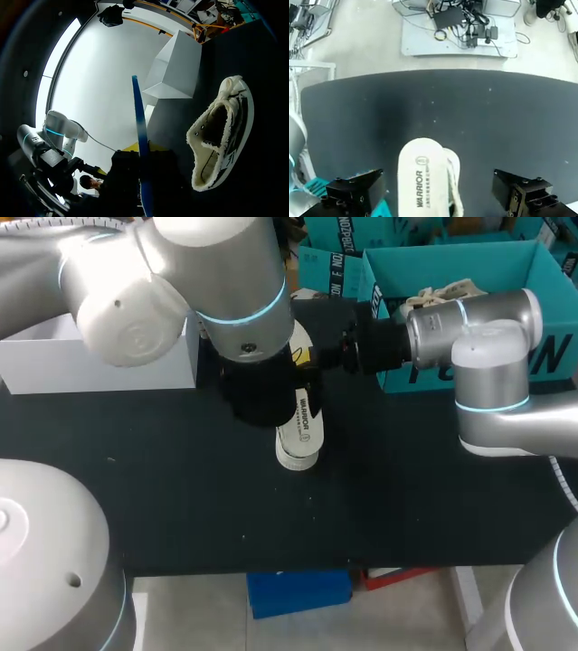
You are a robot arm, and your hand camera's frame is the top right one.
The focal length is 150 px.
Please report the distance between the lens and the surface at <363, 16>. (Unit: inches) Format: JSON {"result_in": 44.4}
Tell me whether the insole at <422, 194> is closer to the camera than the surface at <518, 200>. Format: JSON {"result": false}
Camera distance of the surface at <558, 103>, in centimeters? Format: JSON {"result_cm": 25.9}
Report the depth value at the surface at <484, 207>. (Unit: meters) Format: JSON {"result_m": 0.325}
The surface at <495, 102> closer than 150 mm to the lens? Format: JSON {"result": false}
